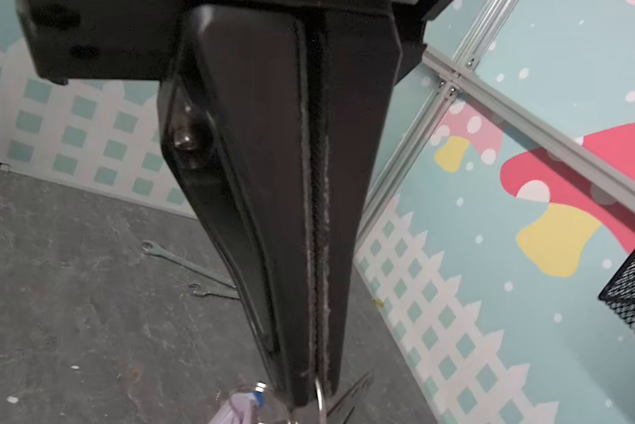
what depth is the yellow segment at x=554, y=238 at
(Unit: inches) 26.5 inches.
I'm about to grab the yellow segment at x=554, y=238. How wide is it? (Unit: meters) 0.081 meters.
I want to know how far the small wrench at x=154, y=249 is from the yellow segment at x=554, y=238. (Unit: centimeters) 59.0 centimeters.
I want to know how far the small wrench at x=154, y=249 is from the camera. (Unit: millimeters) 659 millimeters.
